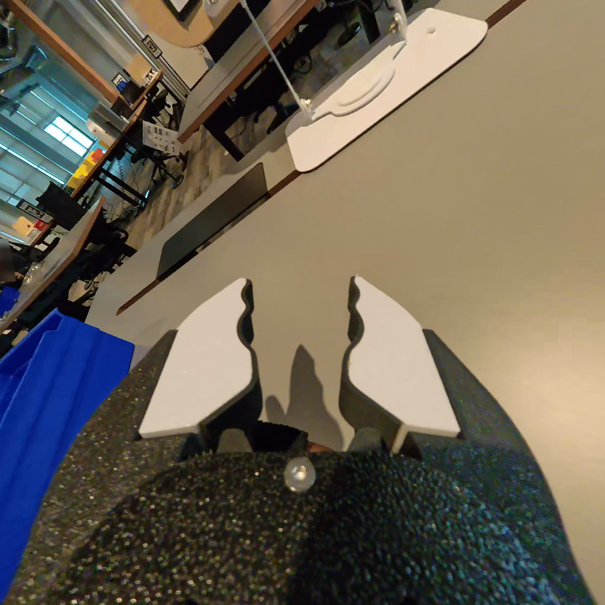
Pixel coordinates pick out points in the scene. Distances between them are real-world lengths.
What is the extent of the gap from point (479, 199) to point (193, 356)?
0.207m

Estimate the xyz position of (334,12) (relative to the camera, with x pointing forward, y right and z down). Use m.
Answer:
(1.263, 0.161, -1.442)

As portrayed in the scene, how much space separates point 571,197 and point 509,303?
0.073m

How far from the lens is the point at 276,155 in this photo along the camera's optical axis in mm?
391

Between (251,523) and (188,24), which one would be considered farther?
(188,24)

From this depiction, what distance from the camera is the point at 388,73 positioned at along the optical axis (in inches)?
11.64

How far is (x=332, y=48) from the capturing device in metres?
2.576

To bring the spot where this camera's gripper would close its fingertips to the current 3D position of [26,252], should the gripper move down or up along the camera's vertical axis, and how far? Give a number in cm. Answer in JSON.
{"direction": "up", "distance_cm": 58.1}

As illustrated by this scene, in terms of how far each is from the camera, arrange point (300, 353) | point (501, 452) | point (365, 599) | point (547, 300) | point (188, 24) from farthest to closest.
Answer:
point (188, 24)
point (300, 353)
point (547, 300)
point (501, 452)
point (365, 599)

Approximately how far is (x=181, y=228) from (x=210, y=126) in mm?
1251

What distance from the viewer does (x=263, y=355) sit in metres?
0.230

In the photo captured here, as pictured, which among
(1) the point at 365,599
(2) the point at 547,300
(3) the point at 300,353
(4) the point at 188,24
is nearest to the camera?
(1) the point at 365,599

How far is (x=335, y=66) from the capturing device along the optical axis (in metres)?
2.340

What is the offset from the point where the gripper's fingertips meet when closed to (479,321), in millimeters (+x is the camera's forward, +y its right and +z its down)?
(3, 103, 21)

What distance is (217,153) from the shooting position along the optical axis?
10.536 feet

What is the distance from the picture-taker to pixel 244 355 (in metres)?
0.082

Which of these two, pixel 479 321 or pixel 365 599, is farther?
pixel 479 321

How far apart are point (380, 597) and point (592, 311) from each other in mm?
159

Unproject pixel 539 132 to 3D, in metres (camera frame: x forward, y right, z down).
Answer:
(0.175, 0.163, -0.117)

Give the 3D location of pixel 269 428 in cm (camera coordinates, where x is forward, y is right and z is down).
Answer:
(19.1, -2.5, 9.5)

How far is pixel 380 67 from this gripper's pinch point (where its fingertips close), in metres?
0.335

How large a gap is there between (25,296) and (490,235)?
10.144ft

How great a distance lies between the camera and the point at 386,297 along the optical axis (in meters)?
0.111

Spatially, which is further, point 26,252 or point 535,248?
point 26,252

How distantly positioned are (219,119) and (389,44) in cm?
137.6

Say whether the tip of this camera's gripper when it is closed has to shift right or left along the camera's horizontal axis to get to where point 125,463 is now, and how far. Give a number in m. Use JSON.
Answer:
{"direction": "left", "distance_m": 0.038}

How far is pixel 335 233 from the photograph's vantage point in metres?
0.245
